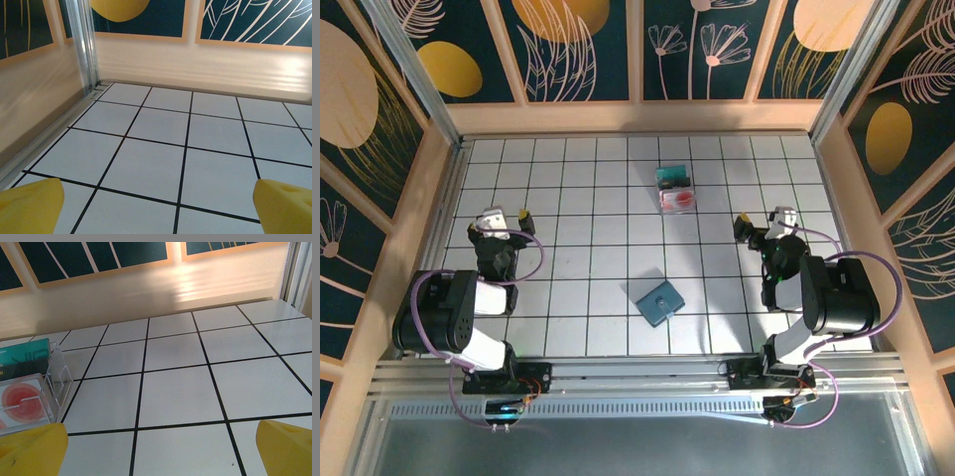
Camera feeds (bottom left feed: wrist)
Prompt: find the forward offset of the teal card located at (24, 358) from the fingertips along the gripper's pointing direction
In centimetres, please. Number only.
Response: 18.3

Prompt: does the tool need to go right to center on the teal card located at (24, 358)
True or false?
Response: False

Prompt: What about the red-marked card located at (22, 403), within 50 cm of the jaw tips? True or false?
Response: True

